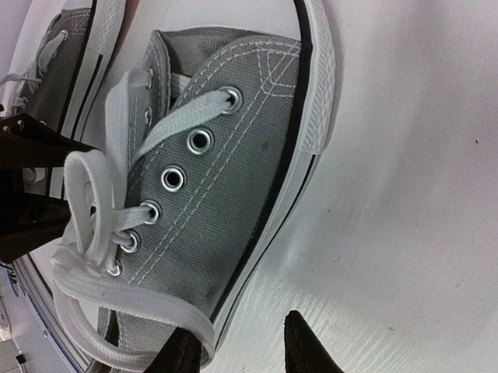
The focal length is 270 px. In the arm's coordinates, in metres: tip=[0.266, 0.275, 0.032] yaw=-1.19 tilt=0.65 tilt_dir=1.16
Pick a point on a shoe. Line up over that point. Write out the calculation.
Shoe: at (219, 126)
Going straight down, the gripper lands at: (281, 290)
Error right in the picture ≈ -0.007 m
Error up in the picture ≈ 0.072 m
Picture right, in the arm's axes = (cos(yaw), sin(yaw)) = (cos(-1.19), sin(-1.19)) = (0.372, -0.928)
Picture up, in the arm's axes = (-sin(yaw), cos(yaw)) = (0.928, 0.372)
Move = error right × picture right + error up × picture up = -0.007 × (0.372, -0.928) + 0.072 × (0.928, 0.372) = (0.064, 0.033) m
Target = tip + move = (0.266, 0.275) + (0.064, 0.033) = (0.330, 0.308) m
Length of the move = √(0.064² + 0.033²) = 0.072 m
Lined up to begin with (within 0.02 m)? 0.072 ≥ 0.02, so no
